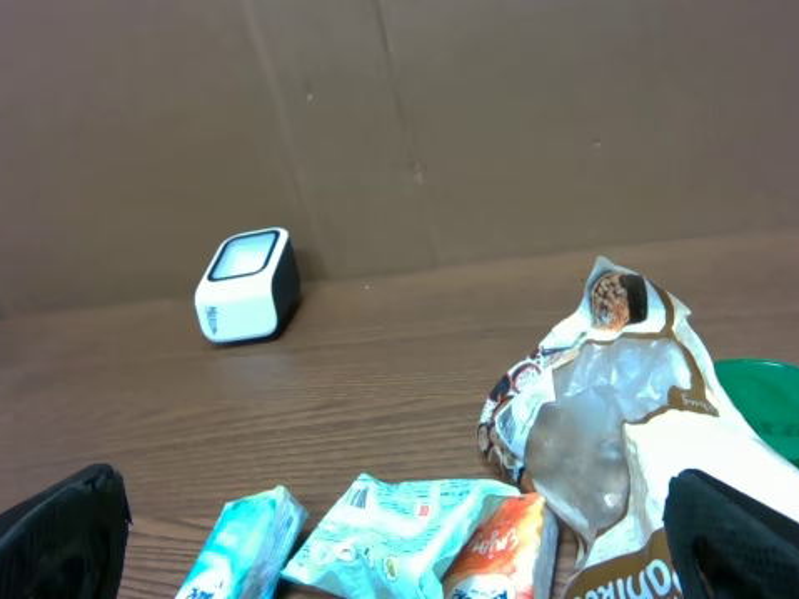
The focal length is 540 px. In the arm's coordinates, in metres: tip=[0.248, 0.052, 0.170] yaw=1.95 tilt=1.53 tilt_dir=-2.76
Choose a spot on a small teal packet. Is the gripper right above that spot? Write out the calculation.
Small teal packet: at (241, 559)
Where the gripper would land: below the image
Offset right in the image ~ -0.124 m
Offset up in the image ~ 0.119 m
Image right, in the arm's axes = (cos(yaw), sin(yaw)) = (cos(1.95), sin(1.95)) = (-0.370, 0.929)
Image up, in the arm's axes = (-sin(yaw), cos(yaw)) = (-0.929, -0.370)
Move = offset right * image right + offset up * image up = -0.124 * (-0.370, 0.929) + 0.119 * (-0.929, -0.370) = (-0.065, -0.159) m
Goal = tip + move = (0.248, 0.052) + (-0.065, -0.159) = (0.183, -0.107) m
Length of the move = sqrt((-0.065)**2 + (-0.159)**2) = 0.172 m
Lined up (within 0.02 m)? 0.172 >= 0.02, so no
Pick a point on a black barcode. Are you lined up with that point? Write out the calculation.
Black barcode: at (359, 493)
Where the gripper would land: below the image
Offset right in the image ~ -0.066 m
Offset up in the image ~ 0.163 m
Image right, in the arm's axes = (cos(yaw), sin(yaw)) = (cos(1.95), sin(1.95)) = (-0.370, 0.929)
Image up, in the arm's axes = (-sin(yaw), cos(yaw)) = (-0.929, -0.370)
Move = offset right * image right + offset up * image up = -0.066 * (-0.370, 0.929) + 0.163 * (-0.929, -0.370) = (-0.127, -0.122) m
Goal = tip + move = (0.248, 0.052) + (-0.127, -0.122) = (0.121, -0.070) m
Length of the move = sqrt((-0.127)**2 + (-0.122)**2) = 0.176 m
Lined up (within 0.02 m)? 0.176 >= 0.02, so no
